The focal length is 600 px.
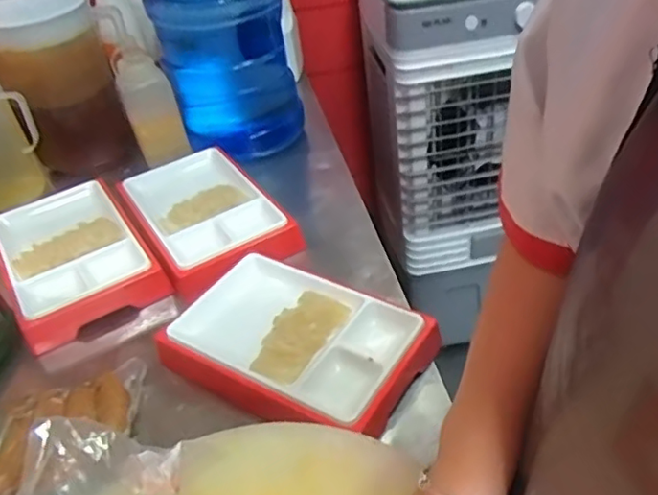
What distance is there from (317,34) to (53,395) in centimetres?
93.0

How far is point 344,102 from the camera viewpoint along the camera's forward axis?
4.753 ft

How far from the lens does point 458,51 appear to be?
1.066m

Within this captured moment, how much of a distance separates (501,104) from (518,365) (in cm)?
93.1

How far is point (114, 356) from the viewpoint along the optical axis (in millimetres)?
789

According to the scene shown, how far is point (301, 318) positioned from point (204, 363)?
0.415 ft

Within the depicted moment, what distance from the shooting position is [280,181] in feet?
3.620

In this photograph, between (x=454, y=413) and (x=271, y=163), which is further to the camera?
(x=271, y=163)

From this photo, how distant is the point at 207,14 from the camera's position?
0.908 m

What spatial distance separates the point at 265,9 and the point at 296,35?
0.320 meters

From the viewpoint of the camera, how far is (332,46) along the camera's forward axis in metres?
1.358

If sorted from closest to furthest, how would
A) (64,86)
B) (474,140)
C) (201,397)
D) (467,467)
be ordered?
(467,467)
(201,397)
(64,86)
(474,140)

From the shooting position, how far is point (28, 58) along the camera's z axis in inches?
34.97

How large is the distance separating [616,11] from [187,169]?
0.828 m

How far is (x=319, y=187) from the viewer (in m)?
1.091

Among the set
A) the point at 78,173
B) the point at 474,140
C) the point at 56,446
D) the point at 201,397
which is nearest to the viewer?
the point at 56,446

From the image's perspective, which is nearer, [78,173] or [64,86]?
[64,86]

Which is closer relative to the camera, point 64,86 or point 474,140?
point 64,86

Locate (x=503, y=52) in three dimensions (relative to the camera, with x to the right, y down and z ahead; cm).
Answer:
(32.0, -35.5, 108.4)

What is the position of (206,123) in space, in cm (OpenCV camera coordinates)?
(-20.9, -21.3, 105.9)

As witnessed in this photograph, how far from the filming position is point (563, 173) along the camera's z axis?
305 mm

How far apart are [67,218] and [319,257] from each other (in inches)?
15.94

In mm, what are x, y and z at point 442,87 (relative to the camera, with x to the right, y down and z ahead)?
(217, -300, 1125)
